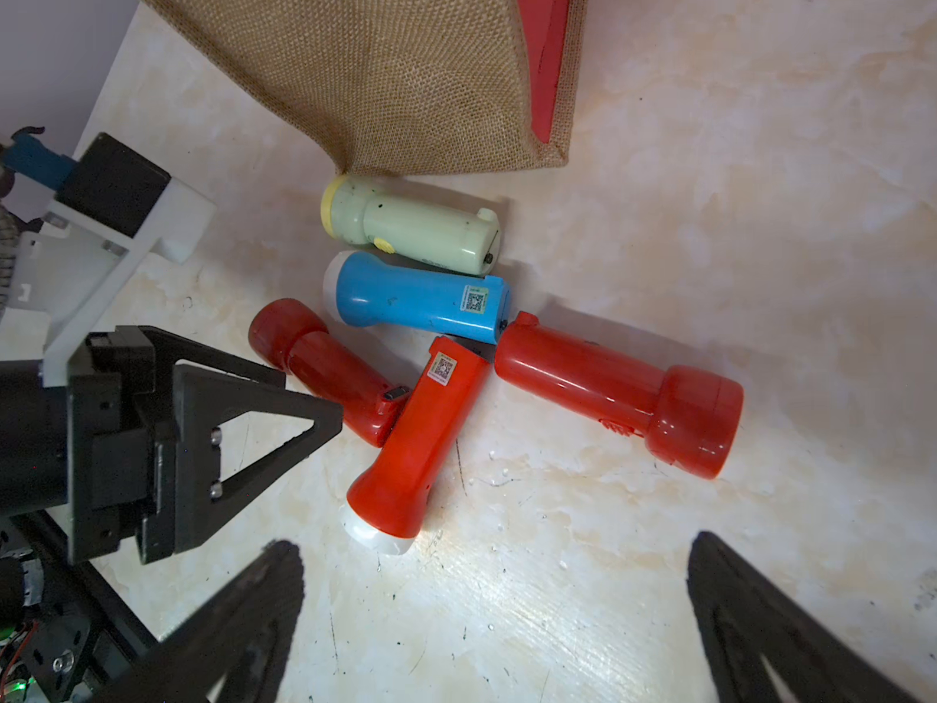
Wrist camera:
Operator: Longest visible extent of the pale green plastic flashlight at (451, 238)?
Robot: ~124 mm
